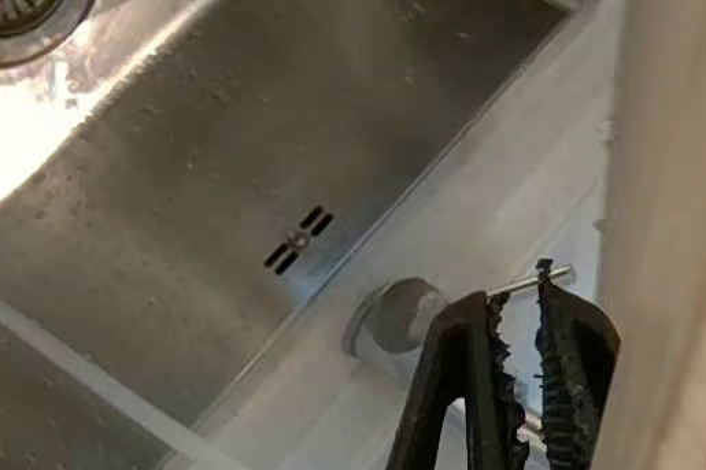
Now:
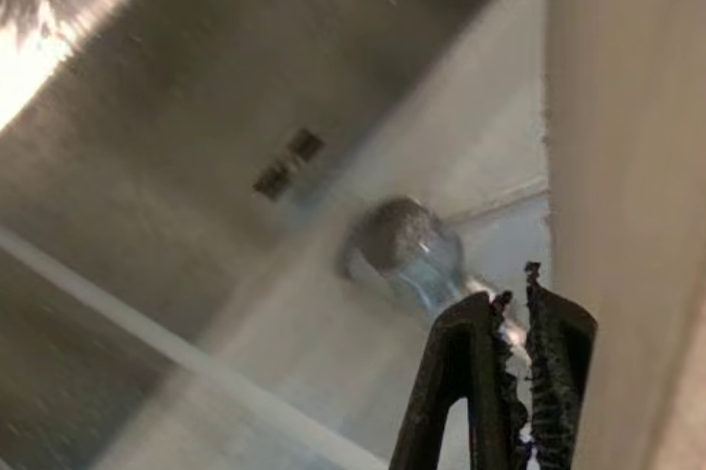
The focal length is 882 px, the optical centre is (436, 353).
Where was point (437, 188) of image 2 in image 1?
[448, 267]
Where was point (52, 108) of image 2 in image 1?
[62, 176]
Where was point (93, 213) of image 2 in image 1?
[99, 283]
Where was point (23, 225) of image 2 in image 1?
[27, 294]
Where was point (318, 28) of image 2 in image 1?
[333, 104]
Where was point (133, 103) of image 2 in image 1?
[144, 174]
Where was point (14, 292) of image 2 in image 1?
[13, 362]
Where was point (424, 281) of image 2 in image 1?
hidden
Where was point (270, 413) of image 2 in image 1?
out of view
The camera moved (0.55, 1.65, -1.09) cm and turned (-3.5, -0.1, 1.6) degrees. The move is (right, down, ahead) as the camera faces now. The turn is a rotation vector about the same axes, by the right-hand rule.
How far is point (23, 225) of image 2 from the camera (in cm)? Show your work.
In image 1: (27, 294)
Lens distortion: small
Corrected for the turn = (27, 294) rotated by (3.5, 0.1, -1.6) degrees = (24, 251)
Shift in y = 251 - 225 = 26 px
Pixels from centre = 251 - 353 = -102 px
Depth = (focal length × move down - pixels from centre × move ahead) / shift = (882 × 1.65 - (-102) × (-1.09)) / 26 = (1455.3 - 111.18) / 26 = 1344.12 / 26 = 51.7 cm
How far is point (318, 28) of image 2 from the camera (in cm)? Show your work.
In image 1: (333, 104)
Lens distortion: small
Corrected for the turn = (333, 104) rotated by (3.5, 0.1, -1.6) degrees = (325, 48)
Shift in y = 48 - 28 = 20 px
Pixels from centre = 48 - 353 = -305 px
Depth = (focal length × move down - pixels from centre × move ahead) / shift = (882 × 1.65 - (-305) × (-1.09)) / 20 = (1455.3 - 332.45) / 20 = 1122.85 / 20 = 56.1 cm
